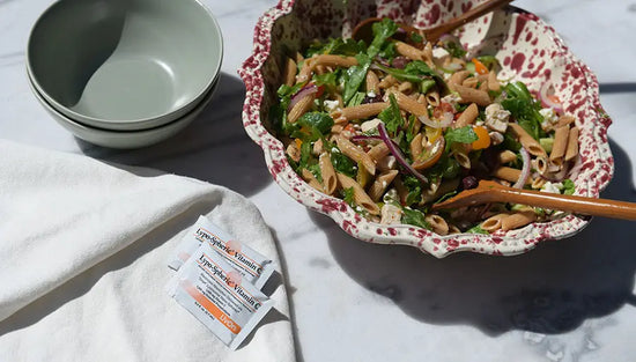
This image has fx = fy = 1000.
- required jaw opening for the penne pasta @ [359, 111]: 0.010 m.
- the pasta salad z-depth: 0.793 m.
